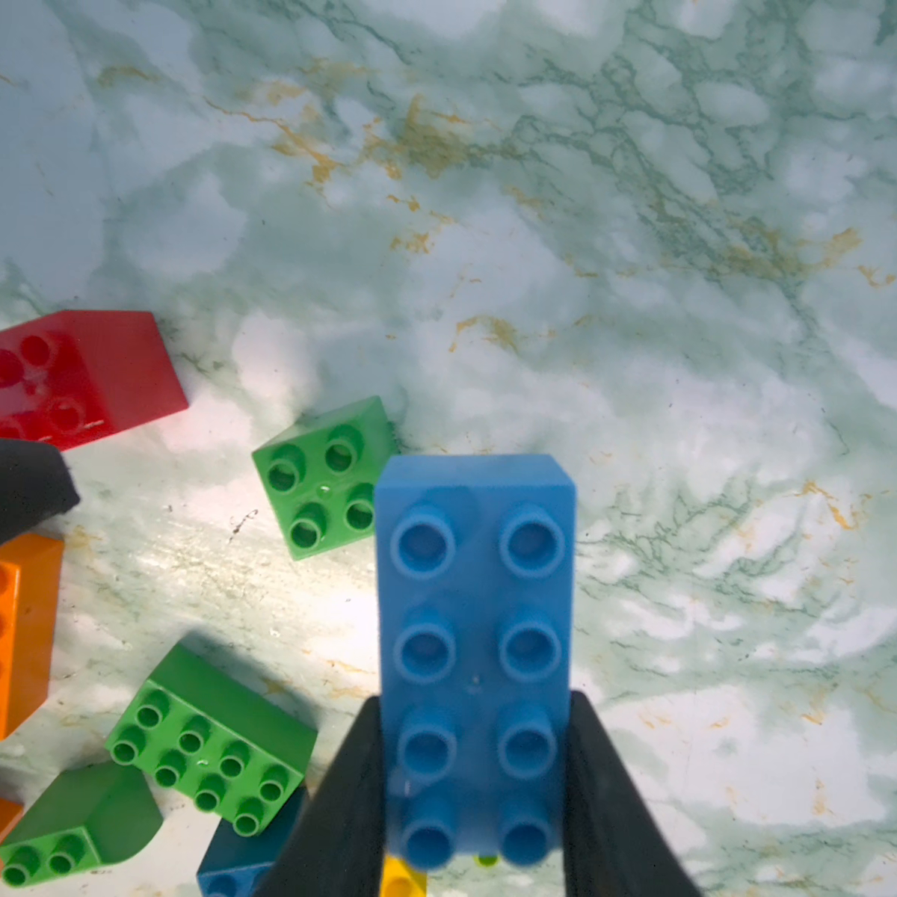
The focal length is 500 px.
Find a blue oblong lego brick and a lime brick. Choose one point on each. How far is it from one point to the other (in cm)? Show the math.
Blue oblong lego brick: at (473, 518), depth ≈ 7.5 cm
Lime brick: at (219, 745), depth ≈ 17.5 cm
Difference across the image ≈ 12.4 cm
Depth difference = 17.5 − 7.5 = 10.0 cm
Straight-line distance = √(difference across the image² + depth difference²) = √(12.4² + 10.0²) = 15.9 cm
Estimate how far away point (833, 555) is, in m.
0.19
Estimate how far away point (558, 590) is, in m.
0.08
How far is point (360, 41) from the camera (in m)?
0.15
